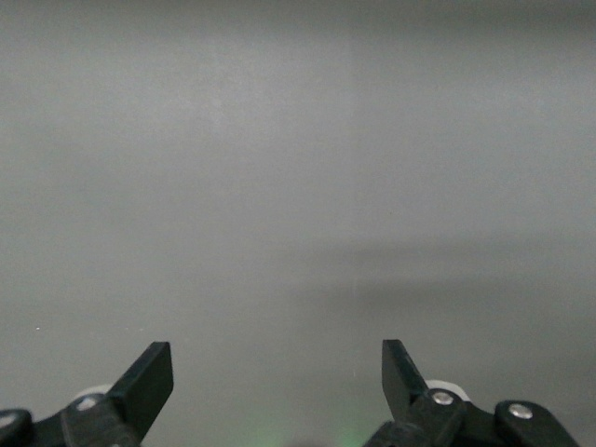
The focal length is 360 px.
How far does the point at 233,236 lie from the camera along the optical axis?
0.601 metres

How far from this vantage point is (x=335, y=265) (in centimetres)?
60.8

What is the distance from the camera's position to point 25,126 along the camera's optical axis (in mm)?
570

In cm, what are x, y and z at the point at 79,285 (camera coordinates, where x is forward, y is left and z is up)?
(62.0, 38.3, -10.0)

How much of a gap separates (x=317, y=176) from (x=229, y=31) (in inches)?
10.08

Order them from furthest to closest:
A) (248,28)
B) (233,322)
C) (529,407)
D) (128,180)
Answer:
(233,322) > (128,180) > (248,28) > (529,407)

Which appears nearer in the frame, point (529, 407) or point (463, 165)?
point (529, 407)

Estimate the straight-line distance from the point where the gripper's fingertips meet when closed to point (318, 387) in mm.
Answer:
540

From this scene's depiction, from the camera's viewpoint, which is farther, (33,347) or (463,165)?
(33,347)

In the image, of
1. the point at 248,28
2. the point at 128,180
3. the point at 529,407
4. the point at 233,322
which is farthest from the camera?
the point at 233,322

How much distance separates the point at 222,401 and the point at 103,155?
0.476 metres

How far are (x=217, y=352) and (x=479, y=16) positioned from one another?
687 millimetres

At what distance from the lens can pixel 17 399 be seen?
2.167ft

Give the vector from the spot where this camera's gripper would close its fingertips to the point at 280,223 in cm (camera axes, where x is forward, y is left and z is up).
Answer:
(43.2, 2.3, 6.8)

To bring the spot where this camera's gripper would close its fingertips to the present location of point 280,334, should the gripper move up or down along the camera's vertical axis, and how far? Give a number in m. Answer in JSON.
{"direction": "down", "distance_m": 0.126}

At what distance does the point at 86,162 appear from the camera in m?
0.580

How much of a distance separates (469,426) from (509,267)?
591mm

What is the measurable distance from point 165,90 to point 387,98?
346mm

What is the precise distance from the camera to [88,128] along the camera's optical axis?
570 mm

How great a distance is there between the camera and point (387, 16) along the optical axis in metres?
0.535

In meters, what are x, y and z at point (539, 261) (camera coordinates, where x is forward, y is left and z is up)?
(0.603, -0.402, -0.057)

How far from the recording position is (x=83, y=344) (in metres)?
0.640

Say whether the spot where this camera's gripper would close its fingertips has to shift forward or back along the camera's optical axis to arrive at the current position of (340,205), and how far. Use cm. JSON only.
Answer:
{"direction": "forward", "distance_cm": 42.5}

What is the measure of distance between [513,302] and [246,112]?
550 mm

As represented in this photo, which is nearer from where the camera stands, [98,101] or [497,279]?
[98,101]

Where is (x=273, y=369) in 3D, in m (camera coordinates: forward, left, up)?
(0.646, 0.049, -0.254)

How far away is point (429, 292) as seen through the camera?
0.615 meters
